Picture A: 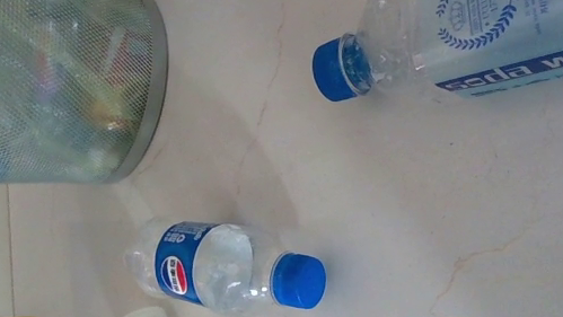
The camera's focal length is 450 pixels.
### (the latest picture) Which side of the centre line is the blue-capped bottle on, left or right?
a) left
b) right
b) right

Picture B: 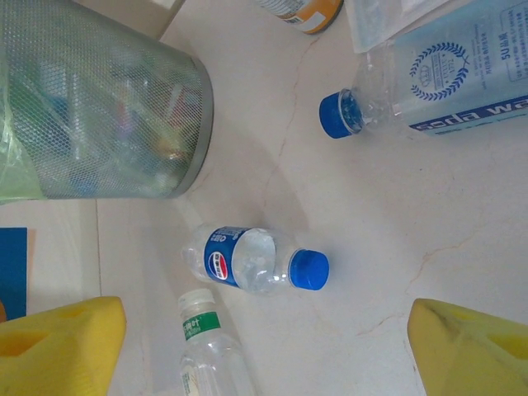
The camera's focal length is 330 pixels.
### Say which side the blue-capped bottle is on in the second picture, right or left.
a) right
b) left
a) right

